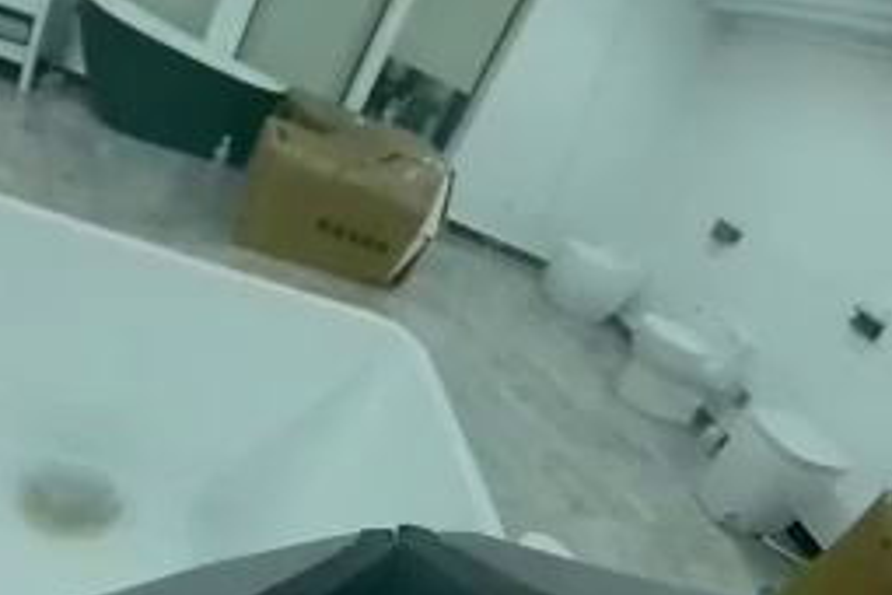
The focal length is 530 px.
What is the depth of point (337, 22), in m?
3.461
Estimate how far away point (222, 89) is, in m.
2.741
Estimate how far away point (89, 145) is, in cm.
247.3
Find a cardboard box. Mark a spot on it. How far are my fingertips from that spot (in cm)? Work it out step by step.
Where the fingertips would meet: at (411, 515), depth ≈ 11.0 cm
Cardboard box: at (341, 190), depth ≈ 222.9 cm
Forward = object depth - fingertip depth = 222.9 - 11.0 = 211.9 cm
Right of the fingertips ≈ -15.5 cm
Down from the fingertips ≈ -40.0 cm
Distance = √(forward² + right² + down²) = √(211.9² + (-15.5)² + (-40.0)²) = 216.2 cm
